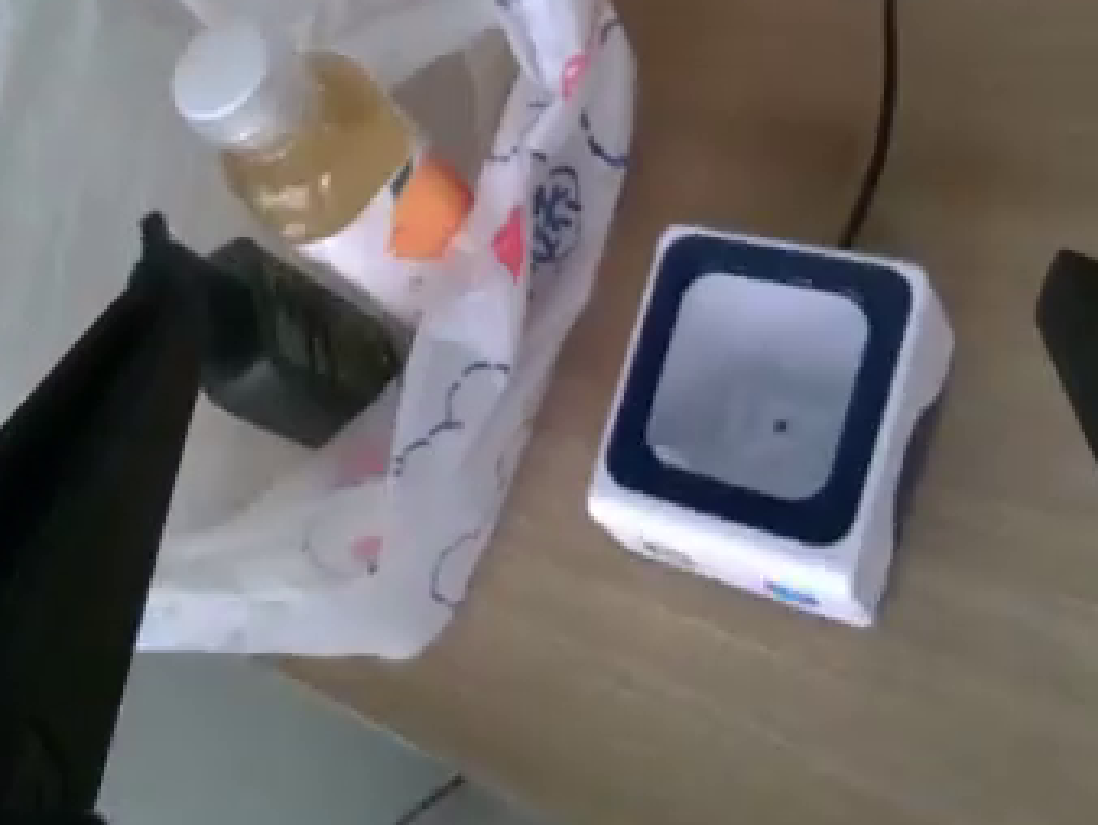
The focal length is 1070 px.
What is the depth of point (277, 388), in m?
0.406
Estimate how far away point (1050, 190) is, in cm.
38.0
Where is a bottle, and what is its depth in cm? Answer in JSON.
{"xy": [332, 170], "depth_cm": 35.8}
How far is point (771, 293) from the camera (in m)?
0.346
